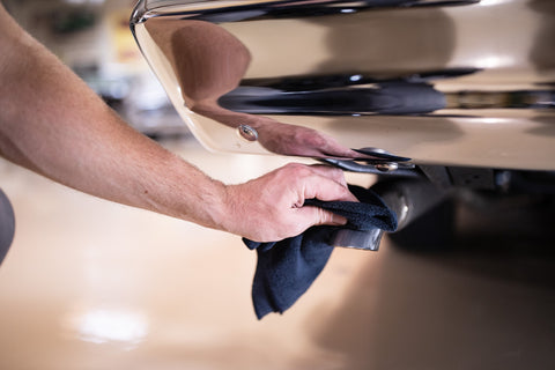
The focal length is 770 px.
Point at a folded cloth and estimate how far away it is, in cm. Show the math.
Location: (310, 251)
Endpoints: (252, 297), (378, 197)
Size in the image = sqrt((378 - 252)**2 + (297 - 197)**2) = 161 px
Physical size ~ 14.5 cm
Depth = focal length * physical size / size in the image = 770 * 14.5 / 161 = 69.3 cm
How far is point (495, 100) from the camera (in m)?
0.54
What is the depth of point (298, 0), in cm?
55.8
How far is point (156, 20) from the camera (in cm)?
60.1
